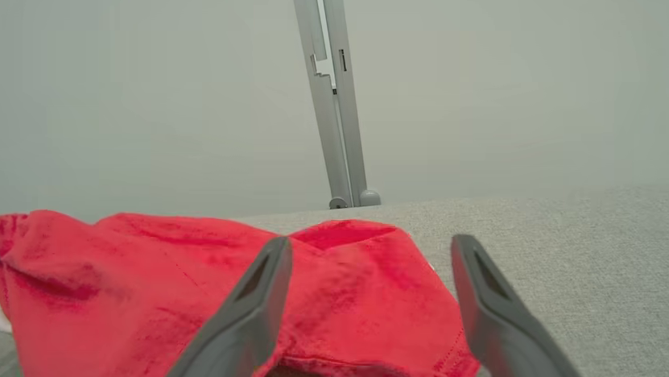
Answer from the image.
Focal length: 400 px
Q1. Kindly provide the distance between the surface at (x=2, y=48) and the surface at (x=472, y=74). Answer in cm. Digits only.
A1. 73.2

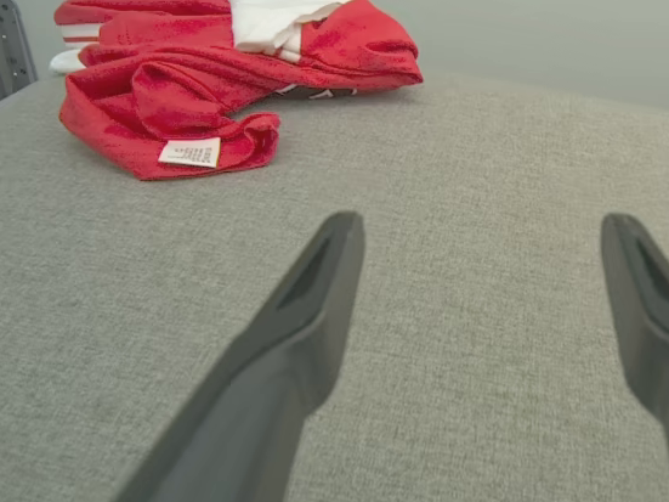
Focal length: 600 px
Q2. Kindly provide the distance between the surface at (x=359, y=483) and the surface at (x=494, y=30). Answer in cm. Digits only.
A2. 53.5

